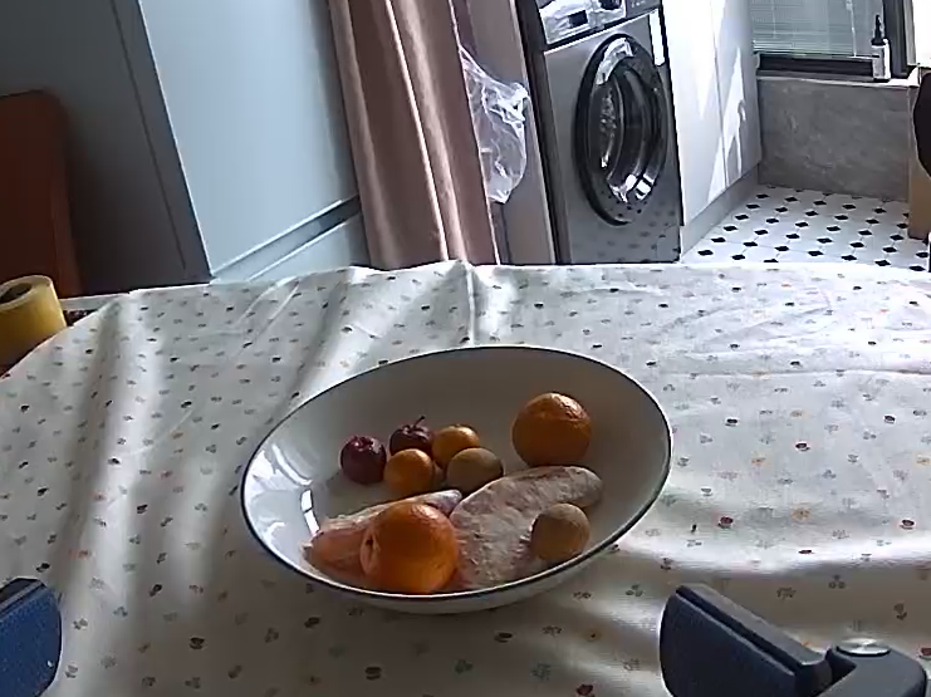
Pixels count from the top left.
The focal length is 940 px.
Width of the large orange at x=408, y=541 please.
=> approx. 4.0 cm
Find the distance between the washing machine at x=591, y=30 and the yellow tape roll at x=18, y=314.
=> approx. 153.1 cm
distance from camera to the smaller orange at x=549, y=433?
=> approx. 45.0 cm
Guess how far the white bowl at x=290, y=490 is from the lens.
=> approx. 47.1 cm
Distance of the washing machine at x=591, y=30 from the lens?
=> approx. 187.4 cm
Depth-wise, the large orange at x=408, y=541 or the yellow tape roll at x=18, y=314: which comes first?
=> the large orange
